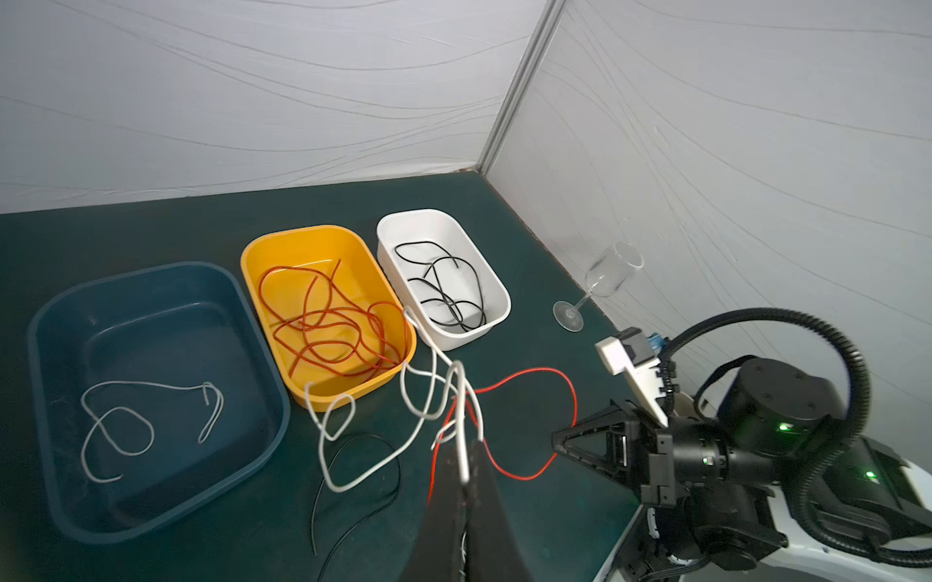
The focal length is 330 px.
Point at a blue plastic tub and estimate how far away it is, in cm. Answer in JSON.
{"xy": [163, 324], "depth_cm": 39.0}
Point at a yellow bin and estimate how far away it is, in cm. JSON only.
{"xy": [315, 247], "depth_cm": 50.5}
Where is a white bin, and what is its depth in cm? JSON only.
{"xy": [432, 225], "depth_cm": 62.7}
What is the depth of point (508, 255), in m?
0.725
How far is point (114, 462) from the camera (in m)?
0.308
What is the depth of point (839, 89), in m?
0.442
